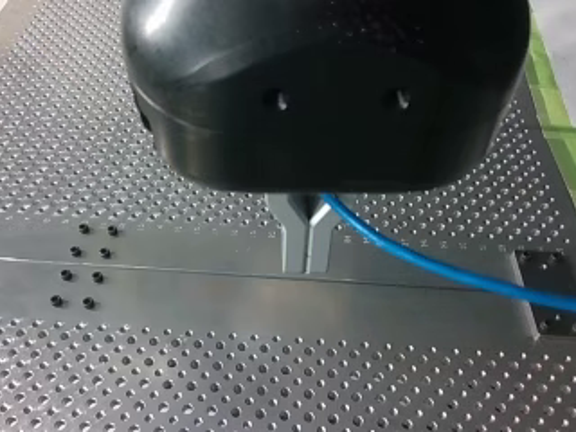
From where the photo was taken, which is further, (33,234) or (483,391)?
(33,234)

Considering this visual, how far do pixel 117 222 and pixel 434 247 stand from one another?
335 millimetres

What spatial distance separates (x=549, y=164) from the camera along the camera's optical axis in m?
0.67

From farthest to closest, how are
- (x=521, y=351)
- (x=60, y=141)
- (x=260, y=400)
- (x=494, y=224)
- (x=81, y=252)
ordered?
1. (x=60, y=141)
2. (x=494, y=224)
3. (x=81, y=252)
4. (x=521, y=351)
5. (x=260, y=400)

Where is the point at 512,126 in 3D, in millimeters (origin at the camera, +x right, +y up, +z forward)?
(285, 113, 716)

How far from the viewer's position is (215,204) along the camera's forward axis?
1.973 feet

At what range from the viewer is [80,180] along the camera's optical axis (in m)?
0.61

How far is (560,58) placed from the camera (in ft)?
2.75

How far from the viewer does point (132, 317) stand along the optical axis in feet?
1.64

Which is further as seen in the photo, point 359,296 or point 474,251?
point 474,251

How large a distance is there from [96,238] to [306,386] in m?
0.27

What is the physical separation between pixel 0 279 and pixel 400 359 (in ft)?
1.26

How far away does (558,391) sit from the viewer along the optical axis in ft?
1.56

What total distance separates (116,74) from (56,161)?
0.18 meters

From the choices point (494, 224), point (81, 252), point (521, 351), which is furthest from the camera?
point (494, 224)

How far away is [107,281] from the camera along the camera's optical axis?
1.719 feet

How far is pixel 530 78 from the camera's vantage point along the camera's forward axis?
79.2cm

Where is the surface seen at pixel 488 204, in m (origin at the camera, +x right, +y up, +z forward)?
(0.223, 0.013, 0.622)

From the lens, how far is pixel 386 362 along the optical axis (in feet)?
1.59

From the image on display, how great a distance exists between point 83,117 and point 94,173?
0.11 m

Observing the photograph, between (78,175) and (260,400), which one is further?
(78,175)

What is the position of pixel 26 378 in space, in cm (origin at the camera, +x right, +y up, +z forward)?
(-22.3, -13.9, 45.4)

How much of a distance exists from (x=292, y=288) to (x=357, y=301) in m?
0.06
